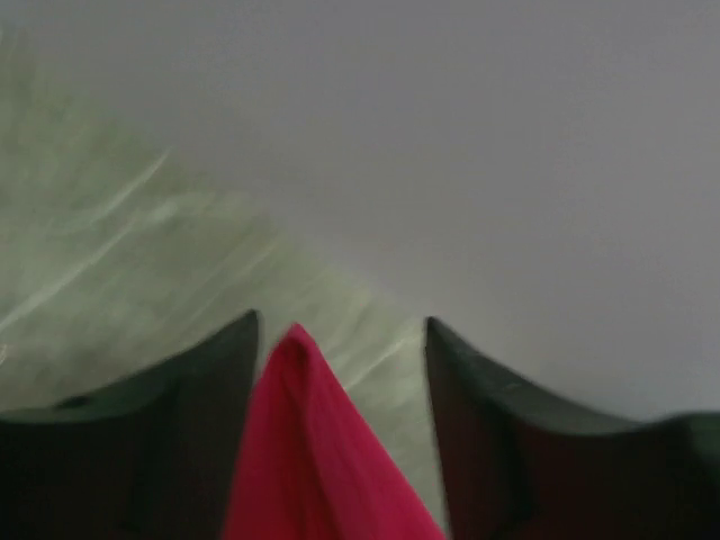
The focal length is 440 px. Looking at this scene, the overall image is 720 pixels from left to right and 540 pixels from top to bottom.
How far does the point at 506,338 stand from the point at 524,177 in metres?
0.26

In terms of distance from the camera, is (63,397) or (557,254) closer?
(63,397)

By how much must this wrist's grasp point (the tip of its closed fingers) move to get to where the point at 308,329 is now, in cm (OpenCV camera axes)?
(-4.0, 3.5, 26.3)

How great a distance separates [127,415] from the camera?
0.219ft

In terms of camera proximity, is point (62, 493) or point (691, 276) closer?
point (62, 493)

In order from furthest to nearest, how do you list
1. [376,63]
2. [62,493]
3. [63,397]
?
[63,397]
[376,63]
[62,493]

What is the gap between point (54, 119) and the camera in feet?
0.98

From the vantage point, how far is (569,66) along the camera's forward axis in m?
0.21

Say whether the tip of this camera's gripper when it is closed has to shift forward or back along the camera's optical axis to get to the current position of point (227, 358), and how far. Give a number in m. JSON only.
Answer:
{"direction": "back", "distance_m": 0.039}

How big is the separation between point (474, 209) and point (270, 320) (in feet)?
0.64

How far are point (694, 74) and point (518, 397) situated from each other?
0.664ft

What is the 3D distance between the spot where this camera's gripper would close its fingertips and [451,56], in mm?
157

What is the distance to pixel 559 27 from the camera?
0.20 metres

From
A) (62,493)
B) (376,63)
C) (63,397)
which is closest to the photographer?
(62,493)

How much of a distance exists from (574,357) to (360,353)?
0.789 feet

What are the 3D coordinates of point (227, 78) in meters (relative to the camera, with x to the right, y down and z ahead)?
(-0.083, -0.123, 0.277)

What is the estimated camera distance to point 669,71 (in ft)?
0.65

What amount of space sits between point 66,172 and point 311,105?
175 millimetres

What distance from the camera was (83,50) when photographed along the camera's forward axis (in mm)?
290

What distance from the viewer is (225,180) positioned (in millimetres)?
373

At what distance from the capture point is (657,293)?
13.50 inches

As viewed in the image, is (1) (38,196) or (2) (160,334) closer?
(1) (38,196)

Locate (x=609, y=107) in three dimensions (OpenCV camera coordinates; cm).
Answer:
(12.8, -8.4, 22.2)

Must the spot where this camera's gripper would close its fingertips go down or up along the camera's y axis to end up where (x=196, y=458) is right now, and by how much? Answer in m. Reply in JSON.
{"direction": "down", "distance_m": 0.021}

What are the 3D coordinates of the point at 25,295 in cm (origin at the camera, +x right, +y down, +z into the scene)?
(-20.8, 1.4, 27.2)

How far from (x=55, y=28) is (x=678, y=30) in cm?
34.8

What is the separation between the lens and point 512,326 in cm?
46.3
